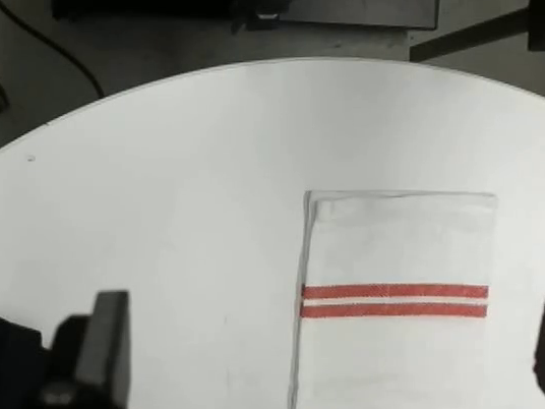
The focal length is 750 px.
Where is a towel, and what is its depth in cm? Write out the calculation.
Position in the image: (392, 357)
Edges: (296, 336), (485, 346)
Span in the image = √((485 − 296)² + (346 − 336)²) = 189 px
Actual span ≈ 15.3 cm
Distance = focal length × actual span / span in the image = 750 × 15.3 / 189 = 60.7 cm
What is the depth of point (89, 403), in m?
0.112
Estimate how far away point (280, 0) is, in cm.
48.7
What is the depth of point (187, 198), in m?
0.569
